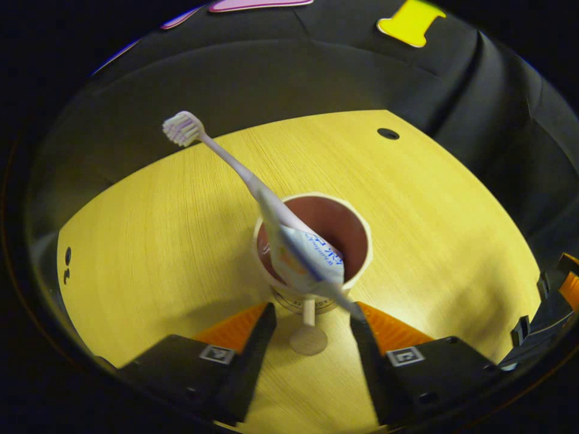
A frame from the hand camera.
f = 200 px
Question: Which one is closer up, pixel column 450, row 216 or pixel column 177, row 296?
Answer: pixel column 177, row 296

Question: Which one is closer up, pixel column 213, row 103 or pixel column 448, row 124?
Answer: pixel column 213, row 103

Question: Which one is closer up, pixel column 360, row 175 or pixel column 232, row 270?
Answer: pixel column 232, row 270

Question: In this image, is pixel column 412, row 140 over 85 centimetres away from the camera? True or false?
Answer: false

Question: Roughly how far is pixel column 213, row 103 from pixel column 360, row 175 in the actual scene? Roughly is fine. Spell it out.
Answer: twenty-nine centimetres

